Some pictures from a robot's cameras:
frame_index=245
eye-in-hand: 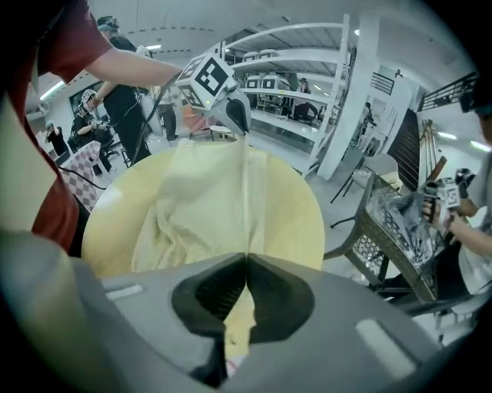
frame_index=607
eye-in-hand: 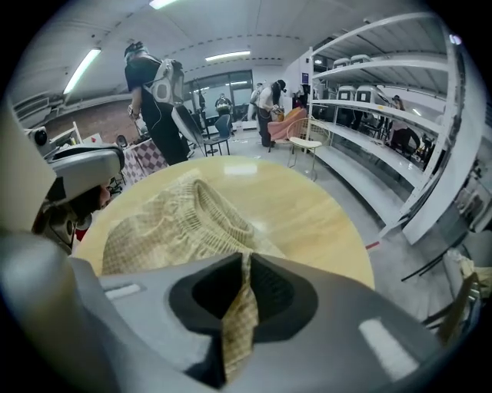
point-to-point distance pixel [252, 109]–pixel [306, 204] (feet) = 9
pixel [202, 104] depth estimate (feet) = 7
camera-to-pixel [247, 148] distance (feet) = 9
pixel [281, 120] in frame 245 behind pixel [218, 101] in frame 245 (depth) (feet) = 4
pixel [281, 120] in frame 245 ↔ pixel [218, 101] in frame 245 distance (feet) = 5
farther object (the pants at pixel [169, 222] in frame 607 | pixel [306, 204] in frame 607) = pixel [306, 204] in frame 607
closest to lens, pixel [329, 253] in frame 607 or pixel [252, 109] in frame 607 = pixel [329, 253] in frame 607
